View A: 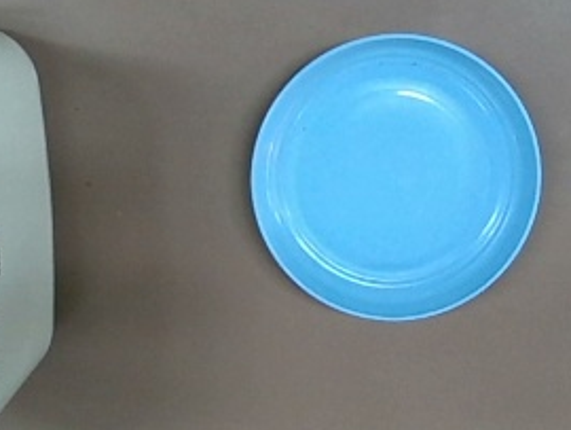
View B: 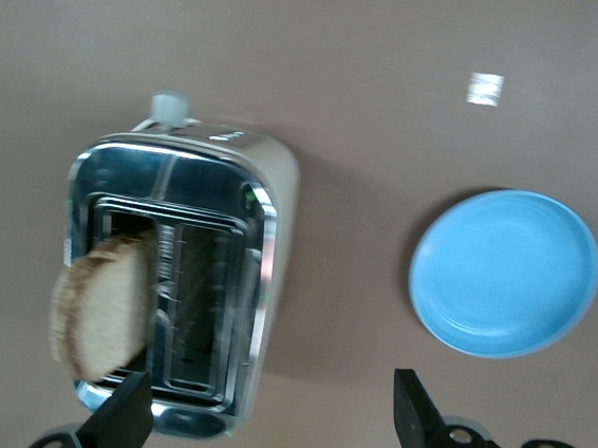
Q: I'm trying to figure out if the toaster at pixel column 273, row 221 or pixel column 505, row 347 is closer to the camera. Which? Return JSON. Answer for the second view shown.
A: {"estimate": "toaster at pixel column 273, row 221"}
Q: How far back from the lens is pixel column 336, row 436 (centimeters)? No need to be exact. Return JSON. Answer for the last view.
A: {"estimate_cm": 55}
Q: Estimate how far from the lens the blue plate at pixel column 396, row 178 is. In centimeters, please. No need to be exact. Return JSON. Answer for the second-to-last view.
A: {"estimate_cm": 57}
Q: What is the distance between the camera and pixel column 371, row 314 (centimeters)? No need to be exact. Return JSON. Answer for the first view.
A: {"estimate_cm": 58}
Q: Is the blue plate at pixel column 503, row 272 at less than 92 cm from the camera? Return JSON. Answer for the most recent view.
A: {"estimate": true}
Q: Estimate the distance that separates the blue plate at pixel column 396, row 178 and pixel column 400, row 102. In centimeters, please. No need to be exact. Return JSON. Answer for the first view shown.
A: {"estimate_cm": 5}
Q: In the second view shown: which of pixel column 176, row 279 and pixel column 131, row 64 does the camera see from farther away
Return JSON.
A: {"estimate": "pixel column 131, row 64"}
